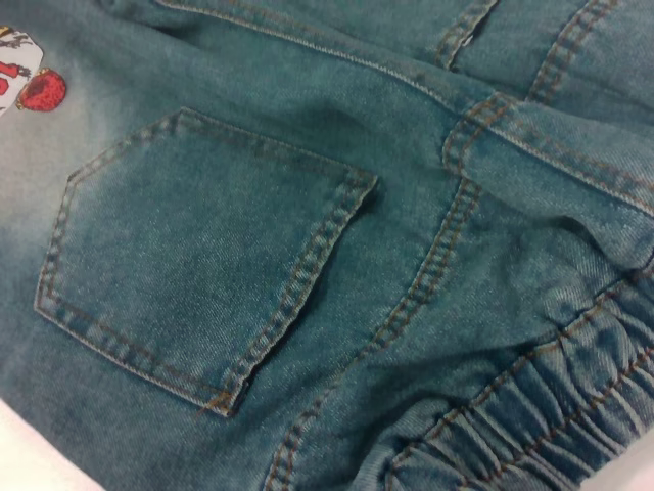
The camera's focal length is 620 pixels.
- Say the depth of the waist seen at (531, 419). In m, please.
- roughly 0.196 m
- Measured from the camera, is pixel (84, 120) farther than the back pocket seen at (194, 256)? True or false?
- true
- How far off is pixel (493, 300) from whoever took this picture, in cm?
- roughly 21.2 cm
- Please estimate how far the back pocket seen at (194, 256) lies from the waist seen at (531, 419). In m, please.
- roughly 0.144 m
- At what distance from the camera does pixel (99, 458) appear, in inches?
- roughly 9.4 in
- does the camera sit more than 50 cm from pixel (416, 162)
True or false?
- false
